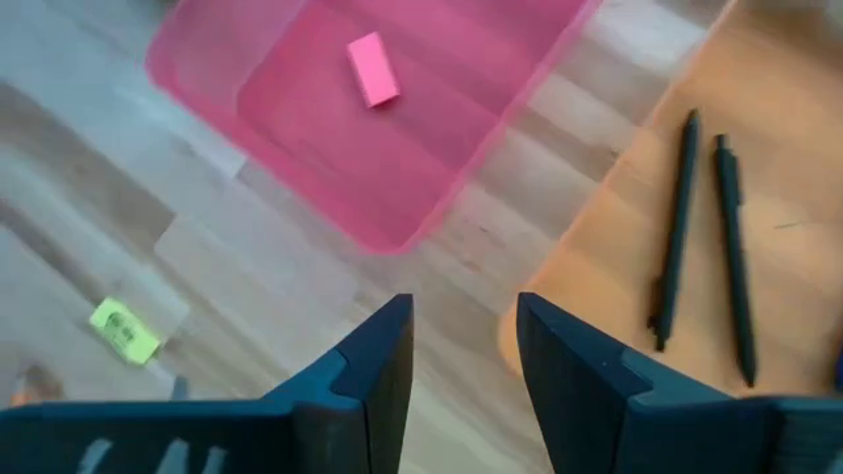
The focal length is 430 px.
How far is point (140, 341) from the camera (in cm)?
29.2
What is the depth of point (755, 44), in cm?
26.0
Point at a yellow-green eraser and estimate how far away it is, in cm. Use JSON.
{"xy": [125, 329], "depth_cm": 29.5}
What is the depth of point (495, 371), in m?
0.265
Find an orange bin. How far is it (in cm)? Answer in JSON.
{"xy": [777, 171], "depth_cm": 25.3}
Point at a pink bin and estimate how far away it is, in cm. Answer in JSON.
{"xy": [434, 120], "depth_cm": 28.4}
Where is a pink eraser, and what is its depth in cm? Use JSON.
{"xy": [374, 67], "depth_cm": 28.3}
